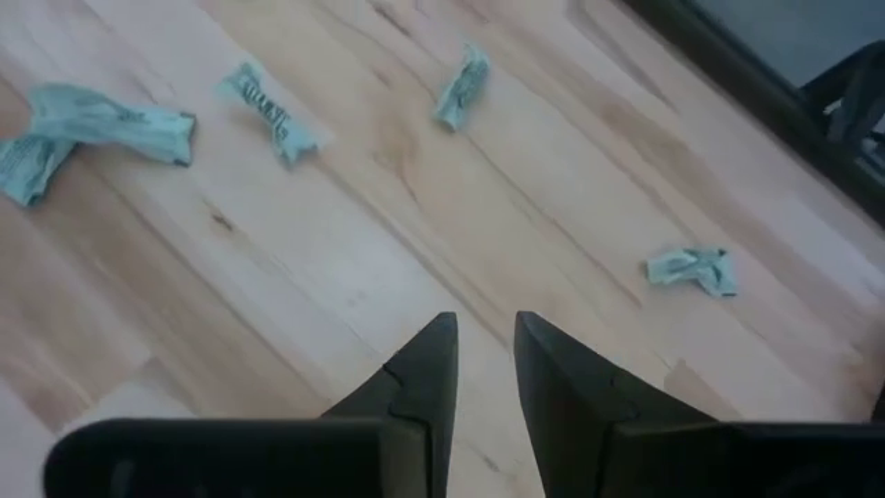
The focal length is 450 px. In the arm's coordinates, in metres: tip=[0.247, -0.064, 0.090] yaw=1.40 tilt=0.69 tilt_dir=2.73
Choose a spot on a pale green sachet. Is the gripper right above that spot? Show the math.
Pale green sachet: at (75, 115)
Spot straight below the gripper: (422, 360)
Gap right in the picture ≈ -0.162 m
Gap up in the picture ≈ 0.102 m
Picture right, in the arm's axes = (cos(yaw), sin(yaw)) = (cos(1.40), sin(1.40)) = (0.170, 0.985)
Picture up, in the arm's axes = (-sin(yaw), cos(yaw)) = (-0.985, 0.170)
Move = gap right × picture right + gap up × picture up = -0.162 × (0.170, 0.985) + 0.102 × (-0.985, 0.170) = (-0.128, -0.142) m
Target = tip + move = (0.247, -0.064) + (-0.128, -0.142) = (0.119, -0.206) m
Length of the move = √((-0.128)² + (-0.142)²) = 0.191 m
Lined up (within 0.02 m)? 0.191 ≥ 0.02, so no
